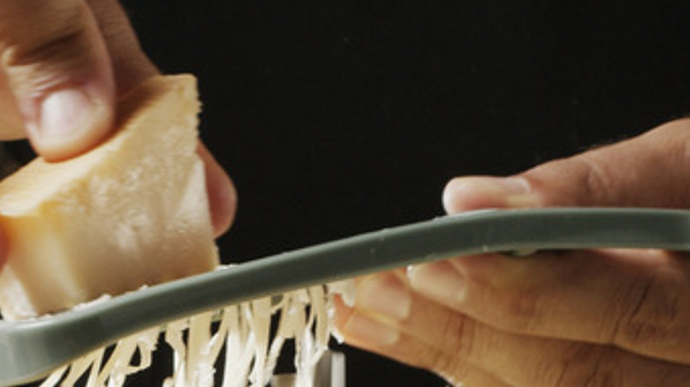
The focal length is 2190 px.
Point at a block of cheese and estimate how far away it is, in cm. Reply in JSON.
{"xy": [110, 208], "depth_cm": 49.3}
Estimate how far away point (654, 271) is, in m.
0.58
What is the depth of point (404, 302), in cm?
56.3
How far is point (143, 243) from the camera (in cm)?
50.2
